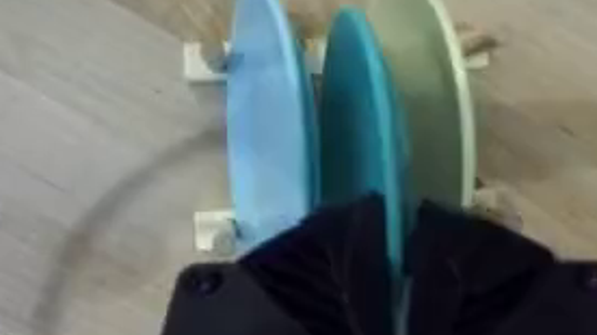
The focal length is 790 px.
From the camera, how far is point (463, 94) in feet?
0.731

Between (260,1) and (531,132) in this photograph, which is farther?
(531,132)

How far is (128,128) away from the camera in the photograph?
0.334 meters

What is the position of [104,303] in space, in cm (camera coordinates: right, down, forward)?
(-7.8, 5.6, 33.7)

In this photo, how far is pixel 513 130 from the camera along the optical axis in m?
0.347

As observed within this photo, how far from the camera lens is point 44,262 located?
1.098 feet

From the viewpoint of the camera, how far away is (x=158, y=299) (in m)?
0.339

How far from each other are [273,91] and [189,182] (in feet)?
0.337

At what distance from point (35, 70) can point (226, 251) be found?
105 millimetres

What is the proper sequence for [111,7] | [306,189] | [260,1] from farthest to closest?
[111,7] → [260,1] → [306,189]

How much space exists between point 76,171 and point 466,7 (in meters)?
0.178

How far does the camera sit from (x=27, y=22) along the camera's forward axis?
330mm

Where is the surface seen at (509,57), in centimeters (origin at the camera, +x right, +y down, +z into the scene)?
(9.4, -4.9, 34.5)

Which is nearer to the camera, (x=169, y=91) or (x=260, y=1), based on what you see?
(x=260, y=1)

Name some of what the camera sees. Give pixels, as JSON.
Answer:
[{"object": "dish rack", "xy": [338, 124]}]

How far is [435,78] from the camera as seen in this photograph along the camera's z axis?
240 millimetres

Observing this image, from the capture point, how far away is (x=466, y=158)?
0.227 m
